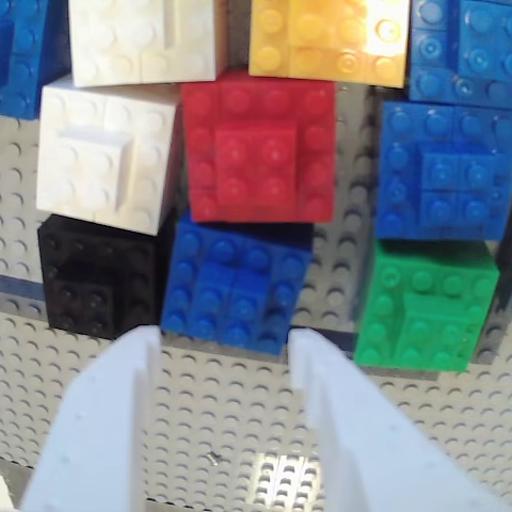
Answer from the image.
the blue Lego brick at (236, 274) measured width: 3.1 centimeters
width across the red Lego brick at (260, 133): 3.2 centimeters
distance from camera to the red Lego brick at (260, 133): 11.6 centimeters
